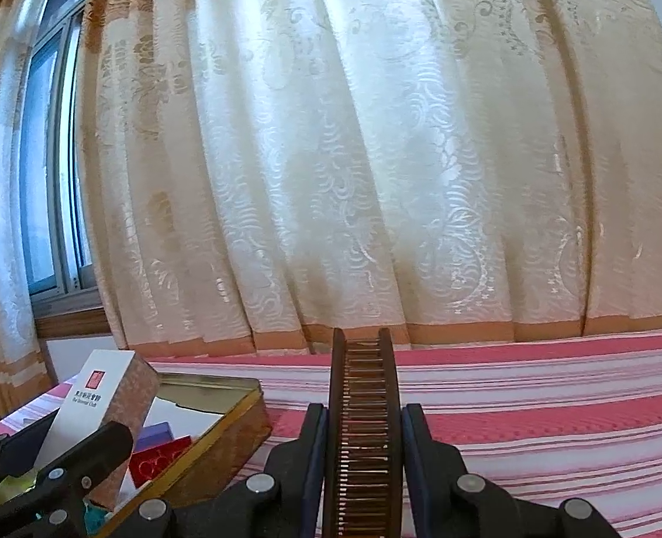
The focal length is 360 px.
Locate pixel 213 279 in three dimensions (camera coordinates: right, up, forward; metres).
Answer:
(-0.187, -0.013, 0.554)

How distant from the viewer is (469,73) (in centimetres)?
42.5

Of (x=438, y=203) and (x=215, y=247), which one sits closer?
(x=438, y=203)

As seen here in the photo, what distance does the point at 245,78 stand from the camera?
52.0 cm

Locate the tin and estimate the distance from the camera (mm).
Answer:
(235,434), 268 mm

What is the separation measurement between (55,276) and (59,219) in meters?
0.163

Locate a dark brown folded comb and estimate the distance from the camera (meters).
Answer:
(362, 445), 0.100 meters

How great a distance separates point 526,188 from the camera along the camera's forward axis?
1.394 feet

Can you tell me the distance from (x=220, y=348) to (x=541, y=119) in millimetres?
602

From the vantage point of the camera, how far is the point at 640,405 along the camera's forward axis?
0.763 ft

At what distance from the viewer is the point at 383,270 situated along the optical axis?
0.486 m

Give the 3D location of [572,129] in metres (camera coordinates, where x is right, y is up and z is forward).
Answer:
(0.317, 0.204, 0.380)

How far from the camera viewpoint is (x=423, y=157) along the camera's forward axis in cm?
44.8

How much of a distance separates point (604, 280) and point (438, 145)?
30.0 cm

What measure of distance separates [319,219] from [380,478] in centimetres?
43.0

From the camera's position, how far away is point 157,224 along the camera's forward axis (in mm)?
565

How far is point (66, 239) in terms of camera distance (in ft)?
2.704

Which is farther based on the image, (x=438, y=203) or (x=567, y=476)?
(x=438, y=203)

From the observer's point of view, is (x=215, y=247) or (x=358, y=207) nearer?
(x=358, y=207)

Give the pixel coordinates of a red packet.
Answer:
(159, 459)
